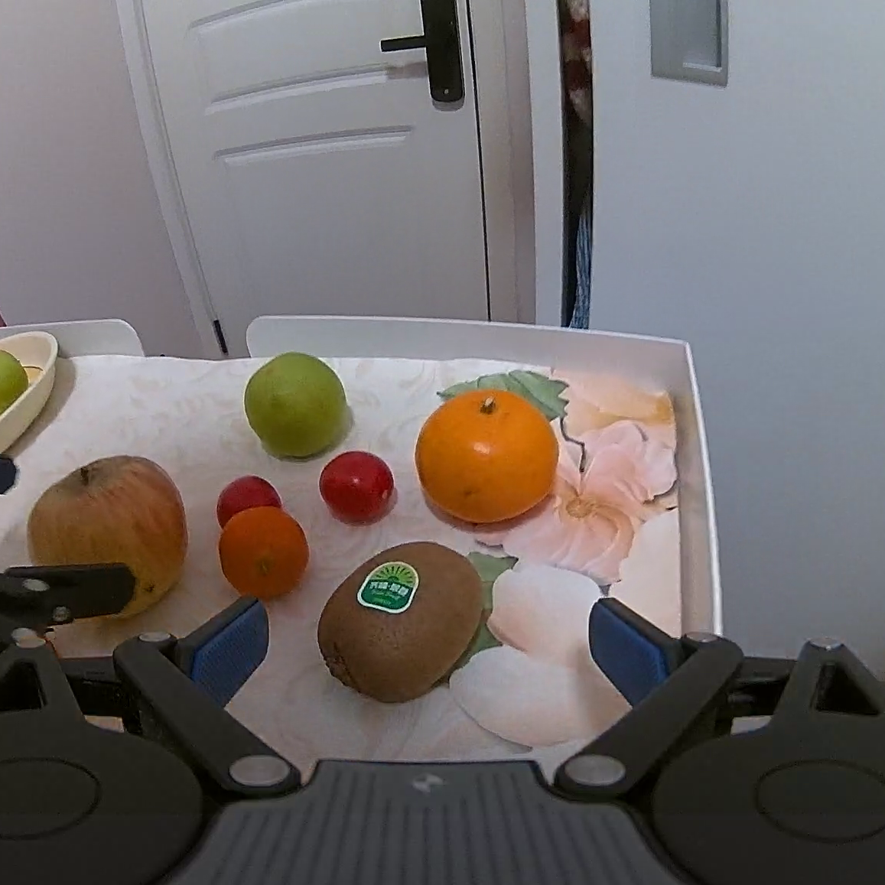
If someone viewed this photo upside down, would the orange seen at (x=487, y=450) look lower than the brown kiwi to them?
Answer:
Yes.
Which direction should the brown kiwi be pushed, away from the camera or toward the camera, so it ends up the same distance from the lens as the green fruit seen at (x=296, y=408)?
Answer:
Away from the camera.
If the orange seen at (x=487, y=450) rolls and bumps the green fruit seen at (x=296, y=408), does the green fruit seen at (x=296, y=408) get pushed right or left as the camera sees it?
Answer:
Left.
